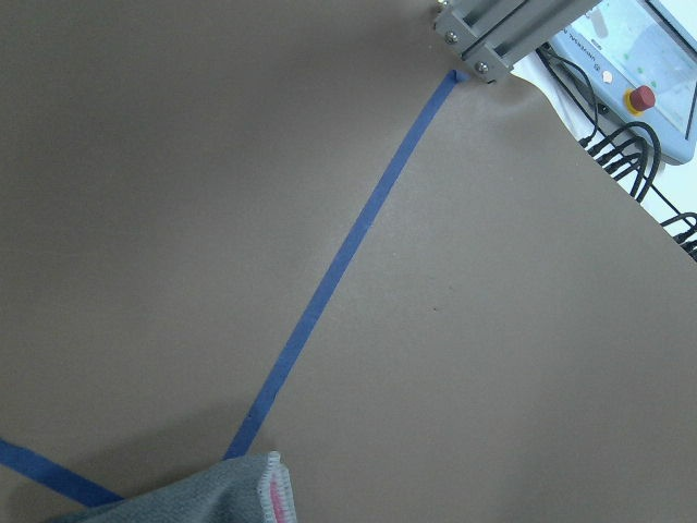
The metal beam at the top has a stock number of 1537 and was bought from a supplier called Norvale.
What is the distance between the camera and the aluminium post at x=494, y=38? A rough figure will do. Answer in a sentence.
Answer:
That's 368 mm.
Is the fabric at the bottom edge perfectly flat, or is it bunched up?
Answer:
It looks bunched up rather than perfectly flat.
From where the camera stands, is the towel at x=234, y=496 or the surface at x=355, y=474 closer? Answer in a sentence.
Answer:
That would be the towel at x=234, y=496.
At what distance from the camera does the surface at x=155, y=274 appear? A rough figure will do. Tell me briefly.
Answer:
About 267 mm.
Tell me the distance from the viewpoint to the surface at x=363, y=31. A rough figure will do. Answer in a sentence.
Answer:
It's roughly 356 mm from the lens.
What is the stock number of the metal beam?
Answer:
The metal beam's stock number is 1537.
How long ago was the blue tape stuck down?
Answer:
Can't tell from the photo.
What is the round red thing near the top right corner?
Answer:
It is a red push button on a control panel, which looks like an emergency stop.
